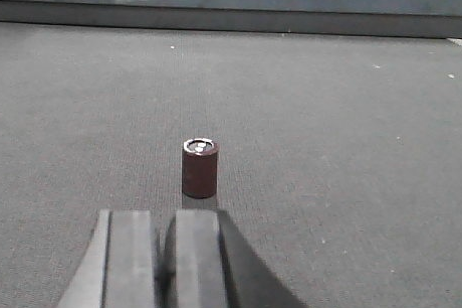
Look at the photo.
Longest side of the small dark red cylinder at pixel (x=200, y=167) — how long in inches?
1.9 inches.

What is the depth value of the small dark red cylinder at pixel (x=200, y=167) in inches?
15.3 inches.

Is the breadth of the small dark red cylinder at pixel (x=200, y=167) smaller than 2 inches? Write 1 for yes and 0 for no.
1

